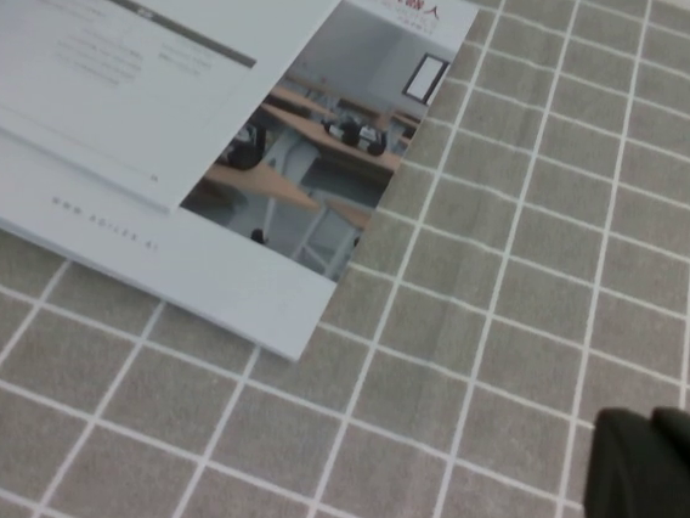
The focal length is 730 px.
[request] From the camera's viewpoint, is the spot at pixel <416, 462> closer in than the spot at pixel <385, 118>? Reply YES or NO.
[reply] YES
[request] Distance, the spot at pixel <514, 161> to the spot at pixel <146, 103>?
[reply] 0.203 metres
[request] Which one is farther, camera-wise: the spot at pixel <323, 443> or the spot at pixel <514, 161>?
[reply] The spot at pixel <514, 161>
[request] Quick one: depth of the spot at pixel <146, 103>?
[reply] 0.382 metres
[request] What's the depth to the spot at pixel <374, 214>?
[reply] 0.385 metres
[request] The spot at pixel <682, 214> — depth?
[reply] 0.417 metres
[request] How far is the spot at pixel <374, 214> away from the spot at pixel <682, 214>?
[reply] 0.177 metres
